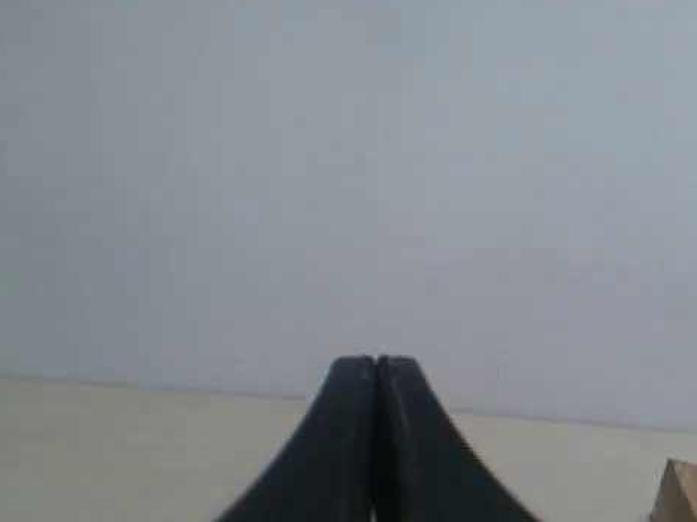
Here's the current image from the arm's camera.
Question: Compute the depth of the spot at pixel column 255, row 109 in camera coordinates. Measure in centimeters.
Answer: 65.2 cm

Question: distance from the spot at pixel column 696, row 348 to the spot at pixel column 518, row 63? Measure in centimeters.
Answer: 34.2 cm

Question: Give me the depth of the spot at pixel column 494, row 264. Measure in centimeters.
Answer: 70.2 cm

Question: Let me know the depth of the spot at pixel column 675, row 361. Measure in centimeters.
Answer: 74.0 cm

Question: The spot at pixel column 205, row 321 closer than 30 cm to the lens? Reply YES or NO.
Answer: NO

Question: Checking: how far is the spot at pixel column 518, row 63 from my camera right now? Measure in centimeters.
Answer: 64.5 cm

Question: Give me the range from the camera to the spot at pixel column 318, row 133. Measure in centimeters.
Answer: 65.9 cm

